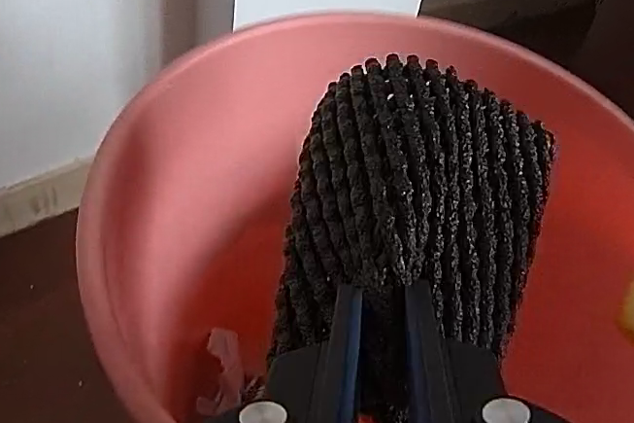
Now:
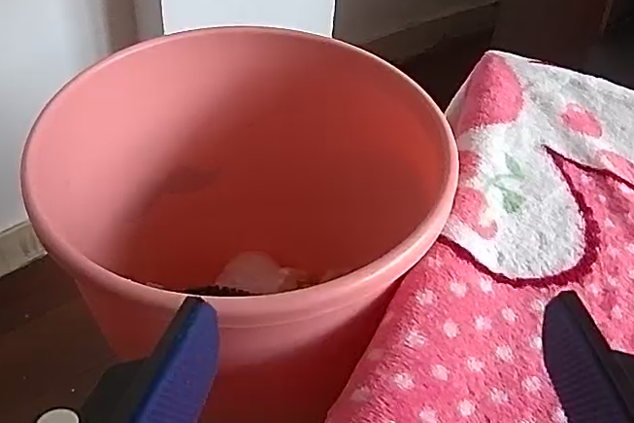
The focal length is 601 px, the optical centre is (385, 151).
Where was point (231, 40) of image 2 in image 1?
[383, 32]
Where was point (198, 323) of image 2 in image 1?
on the gripper
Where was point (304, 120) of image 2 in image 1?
hidden
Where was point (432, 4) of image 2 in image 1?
out of view
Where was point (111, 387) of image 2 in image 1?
on the gripper
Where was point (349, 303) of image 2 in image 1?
out of view
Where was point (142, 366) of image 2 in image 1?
on the gripper
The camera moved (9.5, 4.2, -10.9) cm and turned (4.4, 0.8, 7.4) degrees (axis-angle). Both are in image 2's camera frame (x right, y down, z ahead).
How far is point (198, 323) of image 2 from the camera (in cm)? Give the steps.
Same point in image 1: it moves with the camera, so can't triangulate
Estimated depth ≈ 10.8 cm
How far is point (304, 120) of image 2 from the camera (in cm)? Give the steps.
Same point in image 1: hidden, so can't triangulate
Estimated depth ≈ 40.6 cm
